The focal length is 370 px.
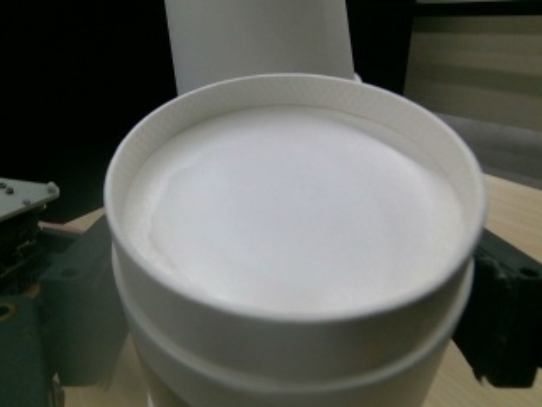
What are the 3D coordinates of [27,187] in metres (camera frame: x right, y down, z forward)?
(-0.158, -0.011, 0.228)

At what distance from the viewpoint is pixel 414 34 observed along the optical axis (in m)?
1.559

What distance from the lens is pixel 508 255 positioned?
0.076 meters

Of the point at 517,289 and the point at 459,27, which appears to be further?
the point at 459,27

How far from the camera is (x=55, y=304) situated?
0.064 m

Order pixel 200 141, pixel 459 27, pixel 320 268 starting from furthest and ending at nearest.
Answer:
pixel 459 27 > pixel 200 141 > pixel 320 268

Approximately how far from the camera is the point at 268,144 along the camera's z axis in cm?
8.4

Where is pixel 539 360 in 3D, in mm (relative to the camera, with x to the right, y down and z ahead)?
(52, 31, 75)

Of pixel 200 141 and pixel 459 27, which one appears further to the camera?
pixel 459 27

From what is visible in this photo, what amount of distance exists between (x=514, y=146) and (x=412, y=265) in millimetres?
1719

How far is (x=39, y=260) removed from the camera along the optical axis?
24.8cm

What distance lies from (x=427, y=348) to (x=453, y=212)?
0.99 inches

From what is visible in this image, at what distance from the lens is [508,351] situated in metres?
0.074

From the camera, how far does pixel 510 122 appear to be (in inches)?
57.47

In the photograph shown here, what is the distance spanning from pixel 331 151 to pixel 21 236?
0.232m

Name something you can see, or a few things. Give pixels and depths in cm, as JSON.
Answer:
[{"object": "held paper cup", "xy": [287, 229], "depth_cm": 6.9}]

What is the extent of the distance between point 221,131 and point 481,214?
5.6 centimetres

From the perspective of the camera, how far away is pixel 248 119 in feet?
0.295
